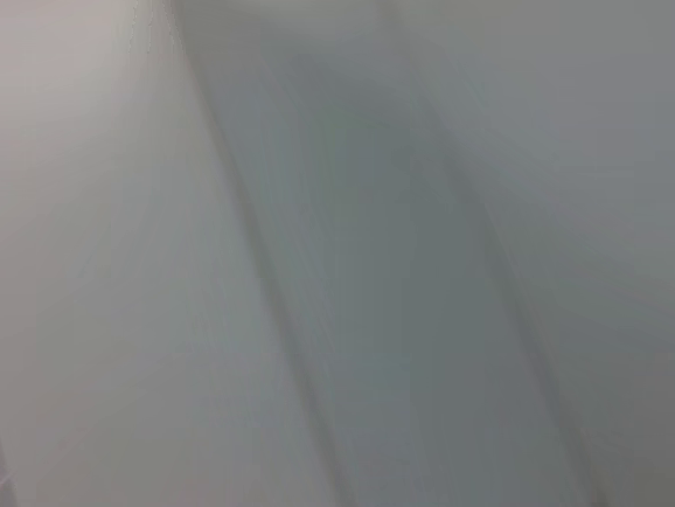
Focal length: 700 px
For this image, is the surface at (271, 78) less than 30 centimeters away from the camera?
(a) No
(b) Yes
(a) No
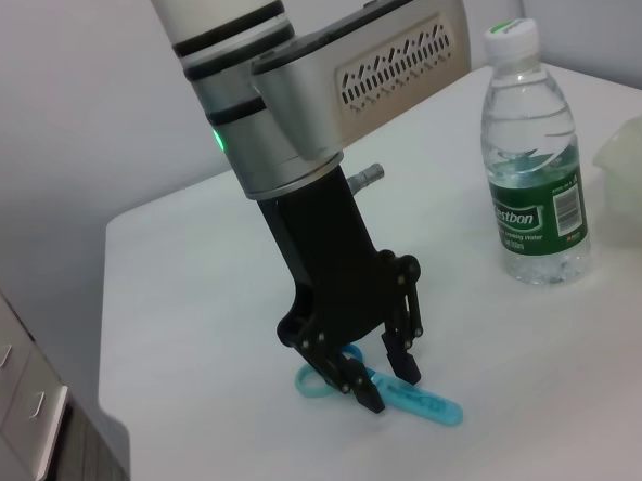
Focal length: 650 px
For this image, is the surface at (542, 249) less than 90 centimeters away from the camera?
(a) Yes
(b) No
(a) Yes
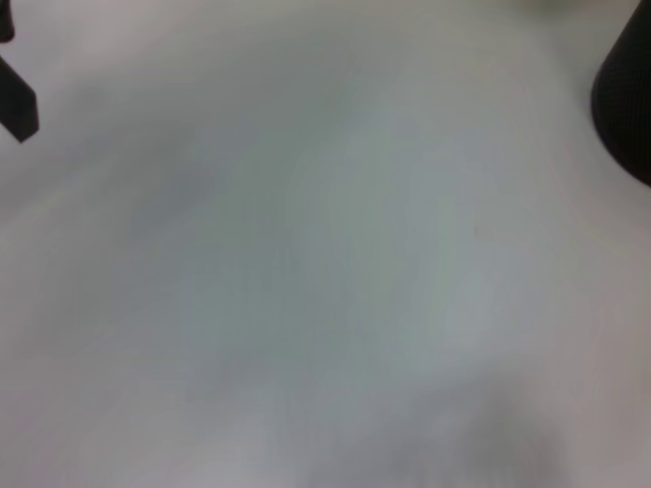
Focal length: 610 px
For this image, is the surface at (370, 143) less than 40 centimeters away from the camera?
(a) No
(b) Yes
(b) Yes
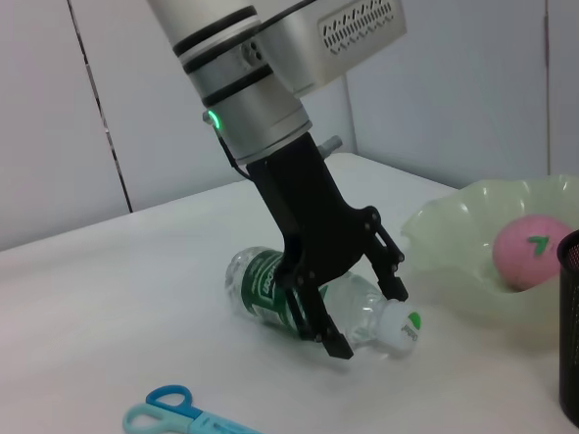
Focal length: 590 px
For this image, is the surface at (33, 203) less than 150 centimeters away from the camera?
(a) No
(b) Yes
(b) Yes
